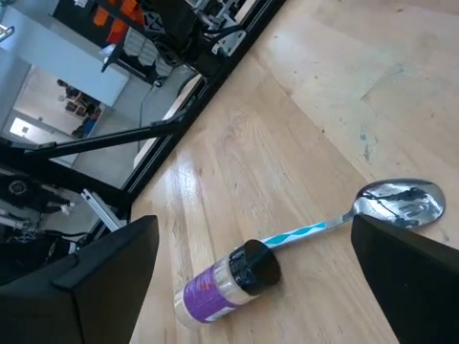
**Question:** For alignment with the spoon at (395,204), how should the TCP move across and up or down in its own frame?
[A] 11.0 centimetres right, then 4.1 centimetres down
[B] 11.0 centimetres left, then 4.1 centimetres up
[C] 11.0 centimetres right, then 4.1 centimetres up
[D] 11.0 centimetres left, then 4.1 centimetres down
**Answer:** A

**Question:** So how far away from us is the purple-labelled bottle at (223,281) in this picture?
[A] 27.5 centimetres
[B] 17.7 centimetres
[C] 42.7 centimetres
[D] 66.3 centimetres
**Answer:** A

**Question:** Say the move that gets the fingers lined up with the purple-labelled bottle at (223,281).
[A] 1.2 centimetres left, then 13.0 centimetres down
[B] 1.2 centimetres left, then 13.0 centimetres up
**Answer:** A

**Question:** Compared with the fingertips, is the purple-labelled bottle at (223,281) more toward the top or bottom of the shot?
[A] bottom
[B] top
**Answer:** A

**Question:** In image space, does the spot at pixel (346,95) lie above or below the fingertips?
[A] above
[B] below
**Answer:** A

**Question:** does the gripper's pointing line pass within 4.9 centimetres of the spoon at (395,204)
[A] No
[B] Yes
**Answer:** A

